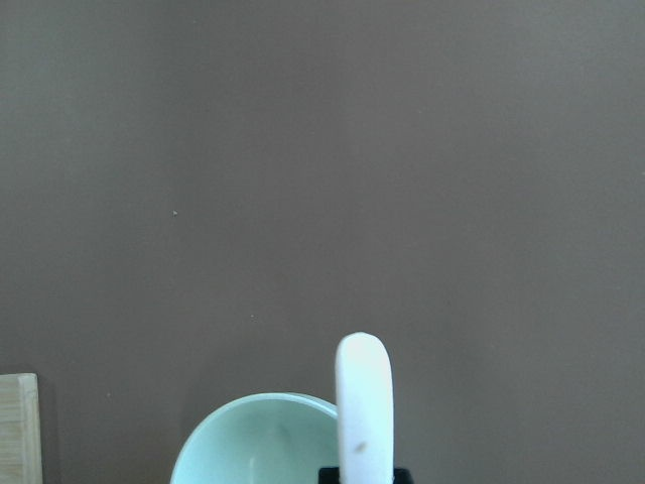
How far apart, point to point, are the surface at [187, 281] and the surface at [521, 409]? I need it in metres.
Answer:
0.234
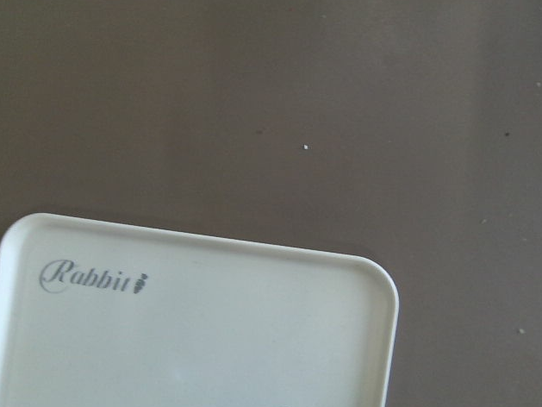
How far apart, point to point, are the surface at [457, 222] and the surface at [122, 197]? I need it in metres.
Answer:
0.265
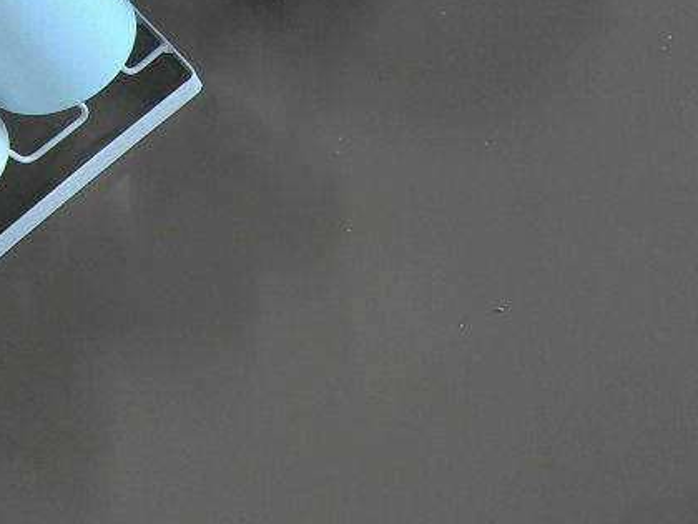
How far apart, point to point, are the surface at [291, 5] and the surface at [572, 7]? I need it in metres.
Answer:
0.160
